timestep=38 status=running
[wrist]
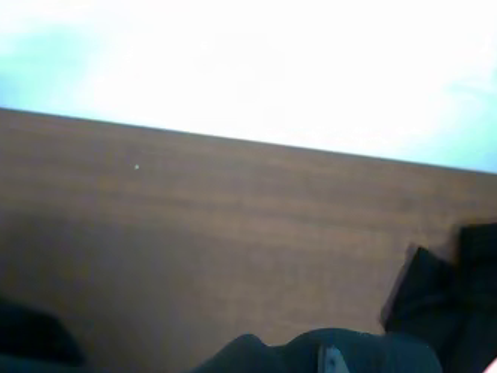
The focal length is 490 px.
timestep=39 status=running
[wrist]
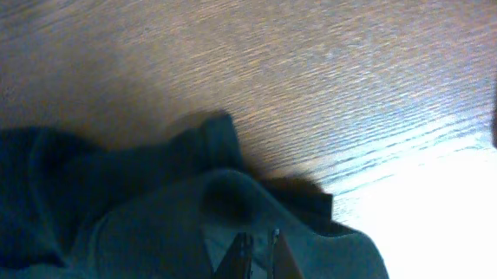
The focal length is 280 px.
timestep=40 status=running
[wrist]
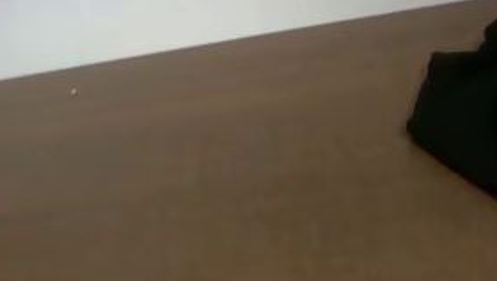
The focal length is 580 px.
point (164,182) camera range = 42.9 cm.
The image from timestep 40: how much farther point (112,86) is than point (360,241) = 24.4 cm.
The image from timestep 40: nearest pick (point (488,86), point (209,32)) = Point (488,86).
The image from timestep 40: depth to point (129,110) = 53.5 cm.
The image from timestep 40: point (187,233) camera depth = 37.7 cm.
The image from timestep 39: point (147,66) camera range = 18.3 cm.
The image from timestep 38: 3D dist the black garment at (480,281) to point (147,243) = 35.8 cm.
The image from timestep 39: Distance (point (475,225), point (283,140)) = 14.1 cm.
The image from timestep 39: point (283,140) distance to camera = 18.4 cm.
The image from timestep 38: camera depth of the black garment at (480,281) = 47.6 cm.
